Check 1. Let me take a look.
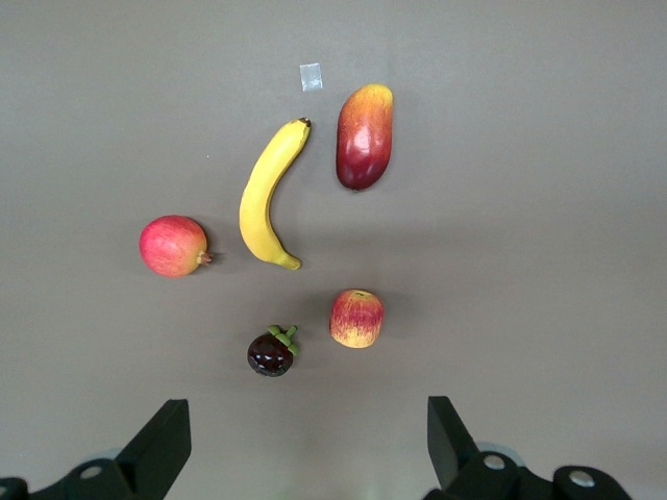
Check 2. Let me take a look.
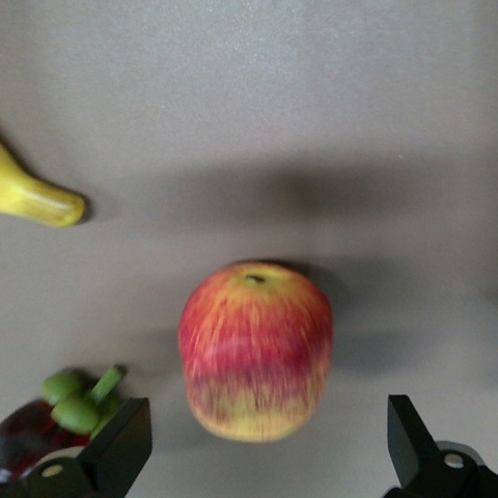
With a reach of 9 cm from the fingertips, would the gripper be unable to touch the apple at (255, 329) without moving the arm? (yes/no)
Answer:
no
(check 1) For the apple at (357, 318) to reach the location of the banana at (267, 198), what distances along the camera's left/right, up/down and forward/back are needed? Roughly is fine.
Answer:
11 cm to the left; 15 cm up; 0 cm back
